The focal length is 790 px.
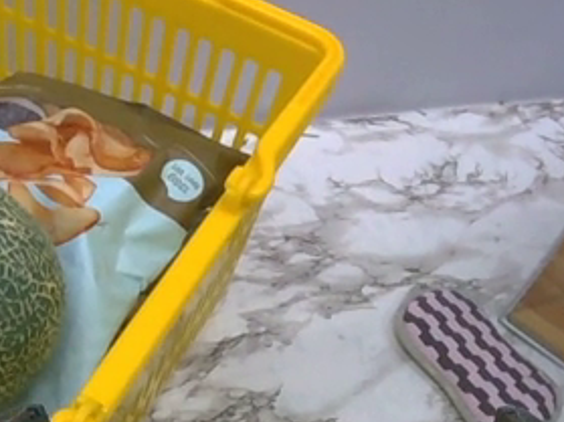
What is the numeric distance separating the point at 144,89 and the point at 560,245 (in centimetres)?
42.4

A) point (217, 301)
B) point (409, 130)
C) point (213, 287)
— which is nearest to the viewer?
point (213, 287)

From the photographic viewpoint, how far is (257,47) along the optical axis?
1.643 feet

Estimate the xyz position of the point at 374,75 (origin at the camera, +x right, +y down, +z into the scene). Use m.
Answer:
(0.094, -0.133, 0.817)

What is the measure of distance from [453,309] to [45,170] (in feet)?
1.193

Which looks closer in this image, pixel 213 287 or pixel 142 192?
pixel 142 192

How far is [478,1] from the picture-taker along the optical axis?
2.612ft

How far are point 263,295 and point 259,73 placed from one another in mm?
211

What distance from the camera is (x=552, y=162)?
862mm

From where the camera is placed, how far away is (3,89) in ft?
1.731

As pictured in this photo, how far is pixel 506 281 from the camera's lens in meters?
0.724

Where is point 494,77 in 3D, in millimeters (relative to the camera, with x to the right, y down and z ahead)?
(232, -143, 886)

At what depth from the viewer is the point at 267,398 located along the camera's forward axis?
1.924ft

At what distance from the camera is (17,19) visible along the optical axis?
0.561m

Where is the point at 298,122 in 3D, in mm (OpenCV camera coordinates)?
(9, -45, 427)

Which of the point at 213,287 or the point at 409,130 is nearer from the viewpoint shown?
the point at 213,287

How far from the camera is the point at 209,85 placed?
53.2cm

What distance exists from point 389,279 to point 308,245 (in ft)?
0.254

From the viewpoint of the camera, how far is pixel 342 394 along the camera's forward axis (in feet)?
1.976

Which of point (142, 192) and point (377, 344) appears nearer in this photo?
point (142, 192)

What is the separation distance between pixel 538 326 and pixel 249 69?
0.348m

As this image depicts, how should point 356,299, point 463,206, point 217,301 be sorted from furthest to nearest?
point 463,206 > point 356,299 > point 217,301

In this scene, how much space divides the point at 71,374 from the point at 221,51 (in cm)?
22.5
